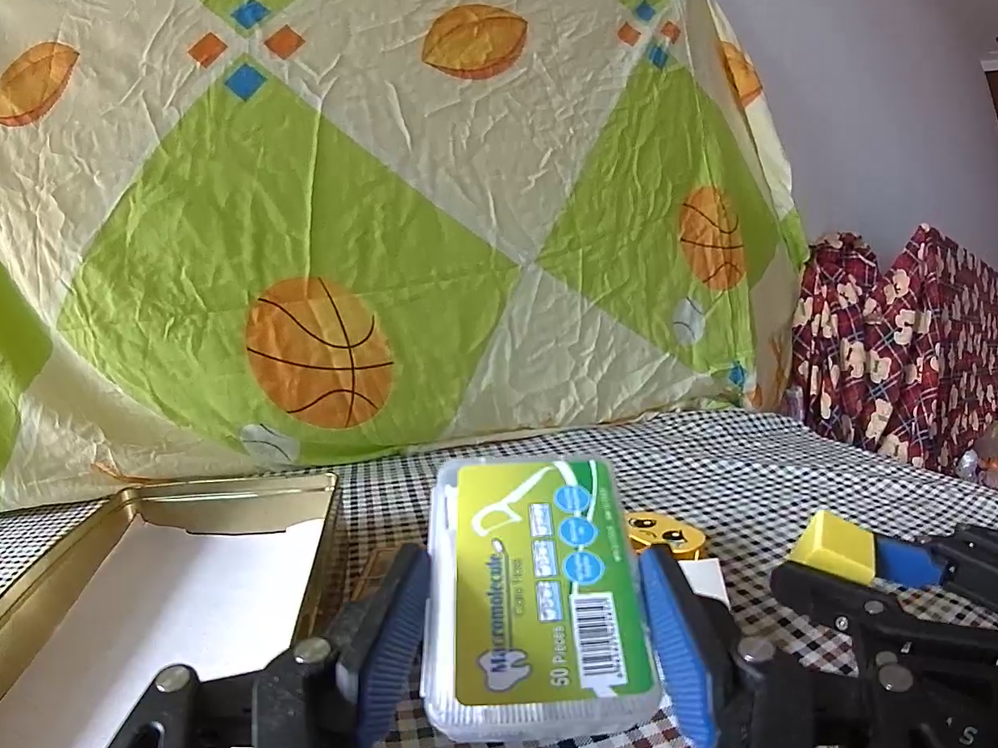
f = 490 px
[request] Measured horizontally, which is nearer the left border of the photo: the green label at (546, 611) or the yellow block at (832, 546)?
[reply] The green label
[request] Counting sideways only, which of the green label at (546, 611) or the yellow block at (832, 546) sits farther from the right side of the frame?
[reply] The green label
